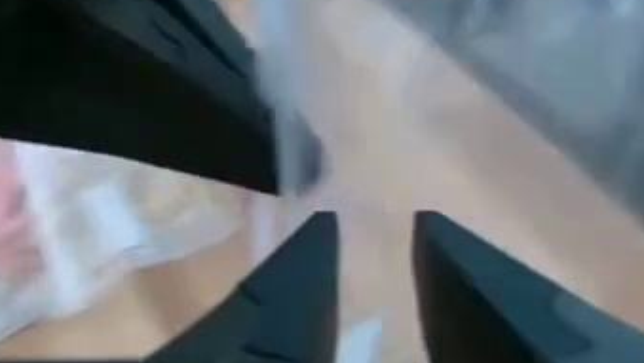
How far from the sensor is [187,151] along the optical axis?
0.448 feet

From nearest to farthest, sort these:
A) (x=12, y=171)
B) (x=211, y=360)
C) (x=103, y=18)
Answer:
(x=211, y=360)
(x=103, y=18)
(x=12, y=171)

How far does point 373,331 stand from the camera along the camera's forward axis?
0.28 m

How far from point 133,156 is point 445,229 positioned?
0.08 meters

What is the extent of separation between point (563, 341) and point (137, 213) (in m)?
0.27

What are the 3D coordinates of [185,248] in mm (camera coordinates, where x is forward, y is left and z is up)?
(317, 70, -33)

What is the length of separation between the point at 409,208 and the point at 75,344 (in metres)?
0.17

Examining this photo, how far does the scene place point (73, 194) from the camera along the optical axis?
31.8cm

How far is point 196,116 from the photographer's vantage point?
5.13 inches

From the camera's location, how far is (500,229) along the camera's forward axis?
1.018ft

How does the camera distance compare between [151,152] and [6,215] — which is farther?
[6,215]

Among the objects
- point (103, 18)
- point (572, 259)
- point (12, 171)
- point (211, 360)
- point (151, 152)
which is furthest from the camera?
point (12, 171)

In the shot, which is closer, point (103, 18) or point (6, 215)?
point (103, 18)

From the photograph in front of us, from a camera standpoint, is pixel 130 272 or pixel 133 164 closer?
pixel 130 272

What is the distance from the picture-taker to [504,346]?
65 mm

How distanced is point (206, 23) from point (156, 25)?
0.046 ft

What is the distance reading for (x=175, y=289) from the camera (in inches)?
11.98

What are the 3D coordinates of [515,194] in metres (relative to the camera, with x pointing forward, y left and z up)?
(0.322, -0.101, -0.007)

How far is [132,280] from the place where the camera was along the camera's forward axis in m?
0.31

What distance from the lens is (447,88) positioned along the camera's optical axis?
0.38 m

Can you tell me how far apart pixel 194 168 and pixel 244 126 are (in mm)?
18

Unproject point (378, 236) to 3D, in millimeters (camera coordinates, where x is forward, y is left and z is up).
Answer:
(313, -29, -27)

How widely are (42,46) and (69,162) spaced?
0.752 feet
